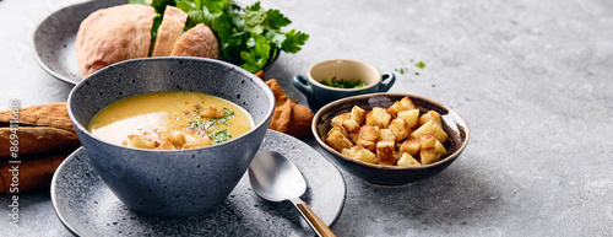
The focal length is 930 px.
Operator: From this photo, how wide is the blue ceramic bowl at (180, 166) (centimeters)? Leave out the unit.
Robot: 13.4
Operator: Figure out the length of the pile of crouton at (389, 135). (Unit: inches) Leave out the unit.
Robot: 3.9
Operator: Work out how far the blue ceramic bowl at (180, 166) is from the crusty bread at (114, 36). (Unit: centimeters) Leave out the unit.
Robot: 27.9
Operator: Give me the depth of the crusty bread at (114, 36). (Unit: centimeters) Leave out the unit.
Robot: 88.1
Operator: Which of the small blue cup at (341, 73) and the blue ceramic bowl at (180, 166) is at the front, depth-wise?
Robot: blue ceramic bowl
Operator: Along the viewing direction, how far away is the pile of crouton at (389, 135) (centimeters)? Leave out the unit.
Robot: 77.3
